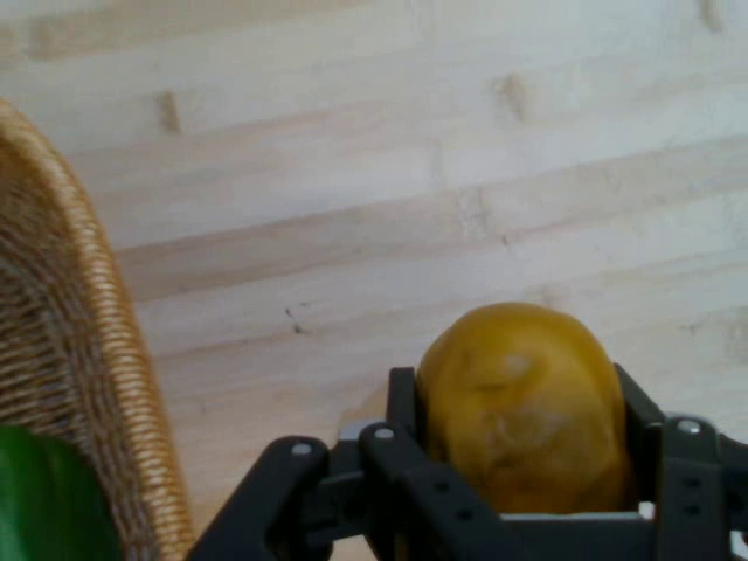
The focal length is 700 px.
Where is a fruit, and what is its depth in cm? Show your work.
Location: (523, 404)
Endpoints: (424, 423), (623, 399)
Size in pixels = √((623 - 424)² + (423 - 399)²) = 200 px
Actual size ≈ 4.4 cm
Depth = focal length · actual size / size in pixels = 700 · 4.4 / 200 = 15.4 cm
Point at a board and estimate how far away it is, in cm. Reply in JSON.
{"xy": [352, 175], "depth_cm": 31.1}
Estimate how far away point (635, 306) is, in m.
0.293
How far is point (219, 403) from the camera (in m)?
0.287
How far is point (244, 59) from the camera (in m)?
0.327
